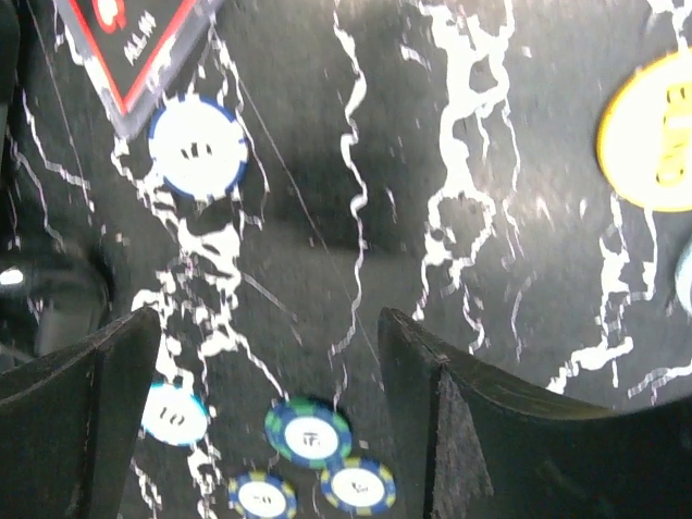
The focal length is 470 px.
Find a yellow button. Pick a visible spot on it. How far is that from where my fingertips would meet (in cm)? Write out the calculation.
Where the fingertips would meet: at (265, 318), depth ≈ 14.9 cm
Yellow button: at (677, 127), depth ≈ 14.7 cm
Forward = object depth − fingertip depth = 14.7 − 14.9 = -0.2 cm
Right of the fingertips ≈ 13.0 cm
Down from the fingertips ≈ -6.0 cm
Straight-line distance = √(forward² + right² + down²) = √((-0.2)² + 13.0² + (-6.0)²) = 14.3 cm
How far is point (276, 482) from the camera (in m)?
0.260
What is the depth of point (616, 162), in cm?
15.6
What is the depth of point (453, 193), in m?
0.175
